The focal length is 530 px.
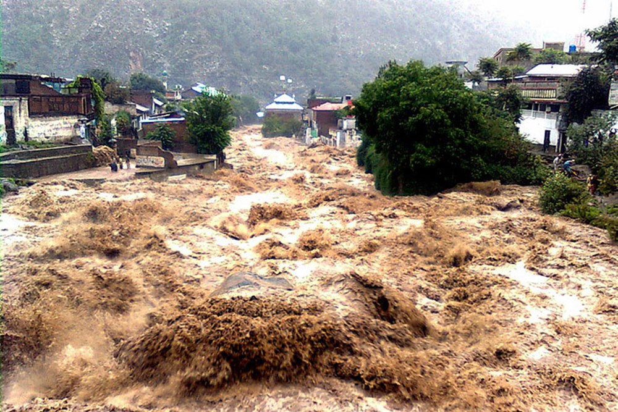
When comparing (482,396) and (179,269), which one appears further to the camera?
(179,269)

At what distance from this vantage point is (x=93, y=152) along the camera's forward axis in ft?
98.4

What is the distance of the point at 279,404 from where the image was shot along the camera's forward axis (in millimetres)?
8328

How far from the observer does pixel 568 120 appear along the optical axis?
25688 mm

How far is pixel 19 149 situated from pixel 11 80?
5716 millimetres

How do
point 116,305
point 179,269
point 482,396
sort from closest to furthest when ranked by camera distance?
point 482,396 → point 116,305 → point 179,269

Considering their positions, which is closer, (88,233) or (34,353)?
(34,353)

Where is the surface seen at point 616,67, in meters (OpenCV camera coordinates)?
(16.03, -7.22, 27.81)

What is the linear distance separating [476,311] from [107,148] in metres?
25.2

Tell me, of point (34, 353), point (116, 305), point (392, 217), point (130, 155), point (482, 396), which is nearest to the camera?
point (482, 396)

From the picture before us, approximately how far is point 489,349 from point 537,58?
4192 centimetres

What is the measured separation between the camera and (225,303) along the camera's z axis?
1066cm

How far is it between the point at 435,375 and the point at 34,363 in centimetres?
755

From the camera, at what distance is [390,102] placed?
79.3ft

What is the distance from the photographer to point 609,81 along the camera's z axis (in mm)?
23797

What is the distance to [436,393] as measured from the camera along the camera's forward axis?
8906 millimetres

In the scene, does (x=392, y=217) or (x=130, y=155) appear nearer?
(x=392, y=217)

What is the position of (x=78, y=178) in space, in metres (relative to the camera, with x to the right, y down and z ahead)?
(-11.15, -1.35, 25.84)

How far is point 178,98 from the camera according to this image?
63438mm

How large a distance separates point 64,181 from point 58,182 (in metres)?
0.28

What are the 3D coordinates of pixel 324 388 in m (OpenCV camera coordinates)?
(0.26, 3.02, 8.80)

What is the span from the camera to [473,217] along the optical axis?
20172mm

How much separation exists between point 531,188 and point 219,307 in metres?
17.9
